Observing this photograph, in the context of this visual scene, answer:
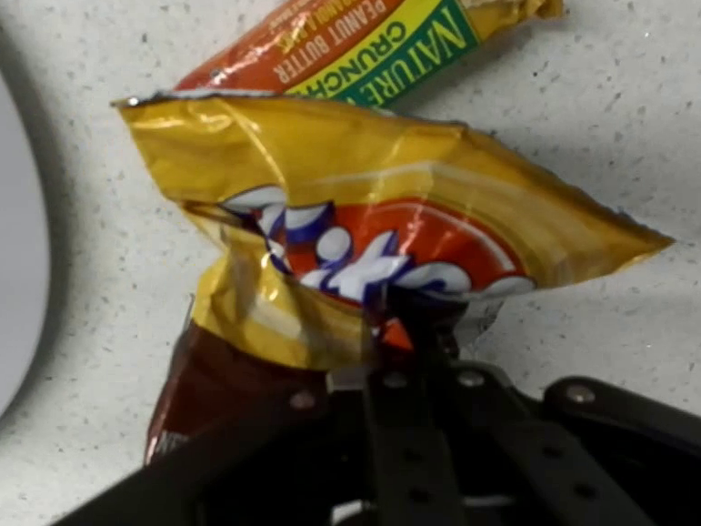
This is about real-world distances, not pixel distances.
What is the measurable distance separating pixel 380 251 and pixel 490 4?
87mm

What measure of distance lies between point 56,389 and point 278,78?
15.5cm

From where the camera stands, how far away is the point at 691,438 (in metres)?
0.111

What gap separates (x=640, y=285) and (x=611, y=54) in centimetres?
8.6

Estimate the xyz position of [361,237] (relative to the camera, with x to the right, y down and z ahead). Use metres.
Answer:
(0.002, -0.005, 0.139)

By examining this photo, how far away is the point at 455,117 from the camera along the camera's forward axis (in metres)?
0.223

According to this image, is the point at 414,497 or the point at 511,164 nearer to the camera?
the point at 414,497

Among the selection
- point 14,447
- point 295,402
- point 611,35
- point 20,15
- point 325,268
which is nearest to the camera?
point 295,402

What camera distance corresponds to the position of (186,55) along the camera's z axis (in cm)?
20.6

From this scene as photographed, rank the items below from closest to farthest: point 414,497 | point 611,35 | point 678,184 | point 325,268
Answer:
point 414,497, point 325,268, point 611,35, point 678,184

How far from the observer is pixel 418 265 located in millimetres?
137

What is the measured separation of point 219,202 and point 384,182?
0.117 feet

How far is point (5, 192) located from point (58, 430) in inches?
4.24

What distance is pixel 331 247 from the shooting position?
140 mm

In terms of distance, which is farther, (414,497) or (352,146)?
(352,146)

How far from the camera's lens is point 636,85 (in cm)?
22.5

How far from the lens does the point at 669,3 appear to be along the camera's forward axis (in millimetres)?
215

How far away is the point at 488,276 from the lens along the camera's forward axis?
5.48 inches

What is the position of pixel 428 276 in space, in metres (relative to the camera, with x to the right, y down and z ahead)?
(0.016, 0.003, 0.139)

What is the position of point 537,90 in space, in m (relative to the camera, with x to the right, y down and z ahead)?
(0.059, -0.055, 0.222)

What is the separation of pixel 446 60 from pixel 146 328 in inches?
5.62

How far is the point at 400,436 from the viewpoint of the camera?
101 mm

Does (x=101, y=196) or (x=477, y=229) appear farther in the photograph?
(x=101, y=196)
